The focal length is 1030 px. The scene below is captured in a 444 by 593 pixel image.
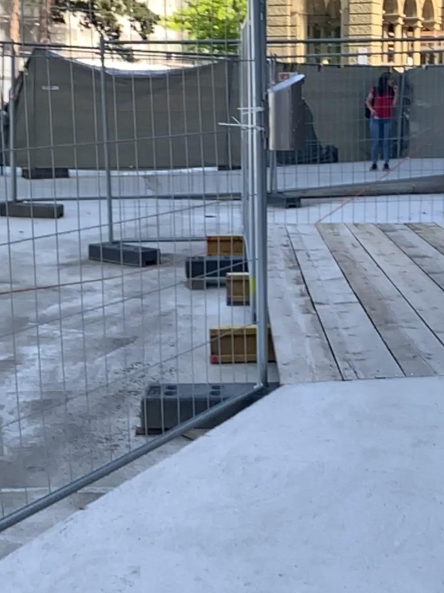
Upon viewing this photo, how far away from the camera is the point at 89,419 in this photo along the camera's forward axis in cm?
470

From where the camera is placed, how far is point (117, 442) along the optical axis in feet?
14.9

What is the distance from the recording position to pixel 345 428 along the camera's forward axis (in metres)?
4.04

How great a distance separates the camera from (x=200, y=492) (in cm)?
357

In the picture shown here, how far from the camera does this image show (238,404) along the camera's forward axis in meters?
4.71

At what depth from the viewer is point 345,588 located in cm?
288

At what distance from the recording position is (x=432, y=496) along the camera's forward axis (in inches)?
134

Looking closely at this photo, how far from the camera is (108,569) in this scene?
3084mm

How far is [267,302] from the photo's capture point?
15.3 feet
